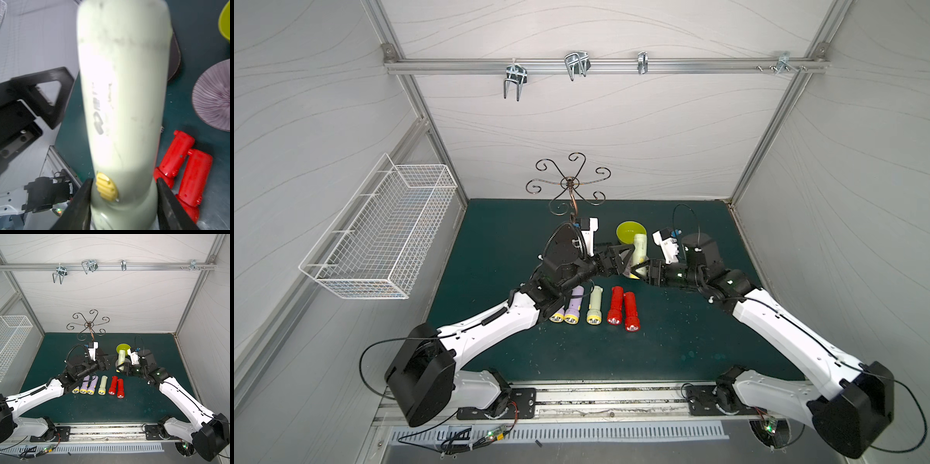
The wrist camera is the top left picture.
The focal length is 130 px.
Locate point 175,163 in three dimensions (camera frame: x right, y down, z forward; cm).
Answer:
(12.0, 8.8, 24.9)

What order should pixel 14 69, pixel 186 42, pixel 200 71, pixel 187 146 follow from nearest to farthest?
pixel 187 146, pixel 200 71, pixel 186 42, pixel 14 69

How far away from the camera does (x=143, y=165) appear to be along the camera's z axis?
0.07m

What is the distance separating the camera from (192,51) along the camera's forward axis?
306 millimetres

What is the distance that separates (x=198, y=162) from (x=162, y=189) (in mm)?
184

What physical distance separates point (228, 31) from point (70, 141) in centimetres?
60.8

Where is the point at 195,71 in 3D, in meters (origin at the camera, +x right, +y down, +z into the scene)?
(0.189, -0.095, 0.290)

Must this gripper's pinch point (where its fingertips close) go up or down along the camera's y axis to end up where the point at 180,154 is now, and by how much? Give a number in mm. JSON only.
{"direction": "down", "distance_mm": 24}

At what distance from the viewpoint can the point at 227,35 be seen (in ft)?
0.73

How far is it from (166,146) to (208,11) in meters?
0.33

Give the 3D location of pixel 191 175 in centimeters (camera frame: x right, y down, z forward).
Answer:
(13.6, 9.9, 22.2)

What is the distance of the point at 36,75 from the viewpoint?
14.2 centimetres

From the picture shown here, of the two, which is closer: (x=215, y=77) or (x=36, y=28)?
(x=215, y=77)

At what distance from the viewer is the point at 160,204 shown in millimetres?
84

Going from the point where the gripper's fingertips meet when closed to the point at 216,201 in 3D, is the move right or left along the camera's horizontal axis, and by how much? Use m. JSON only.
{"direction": "right", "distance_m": 0.172}

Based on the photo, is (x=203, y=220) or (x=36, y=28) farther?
(x=36, y=28)

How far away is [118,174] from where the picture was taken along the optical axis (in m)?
0.07

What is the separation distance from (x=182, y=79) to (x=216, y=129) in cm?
12.8

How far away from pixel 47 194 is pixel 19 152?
1.219 ft

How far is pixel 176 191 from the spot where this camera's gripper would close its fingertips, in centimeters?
23.1

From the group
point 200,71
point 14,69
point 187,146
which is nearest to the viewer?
point 187,146

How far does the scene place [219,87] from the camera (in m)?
0.23

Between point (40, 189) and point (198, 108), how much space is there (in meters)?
0.47

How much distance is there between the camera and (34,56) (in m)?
0.60

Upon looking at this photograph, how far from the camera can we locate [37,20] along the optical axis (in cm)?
57.9

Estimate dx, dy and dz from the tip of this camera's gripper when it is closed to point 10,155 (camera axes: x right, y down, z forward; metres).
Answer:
(-0.096, -0.016, 0.022)

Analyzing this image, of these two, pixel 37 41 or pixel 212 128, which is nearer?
pixel 212 128
